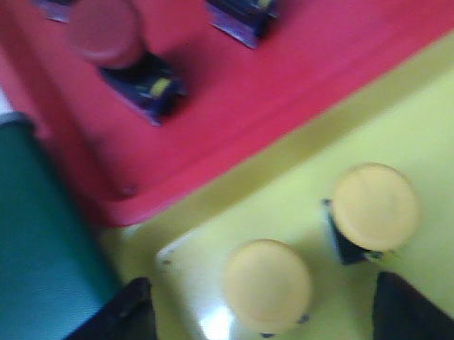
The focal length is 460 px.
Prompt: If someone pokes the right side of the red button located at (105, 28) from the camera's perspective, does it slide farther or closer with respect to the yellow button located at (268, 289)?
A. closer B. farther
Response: B

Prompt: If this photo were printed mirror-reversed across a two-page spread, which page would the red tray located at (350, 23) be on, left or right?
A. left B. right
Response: A

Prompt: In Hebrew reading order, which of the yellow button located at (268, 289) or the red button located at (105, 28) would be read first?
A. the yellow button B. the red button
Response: A

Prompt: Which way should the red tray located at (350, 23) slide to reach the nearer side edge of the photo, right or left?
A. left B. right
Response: B

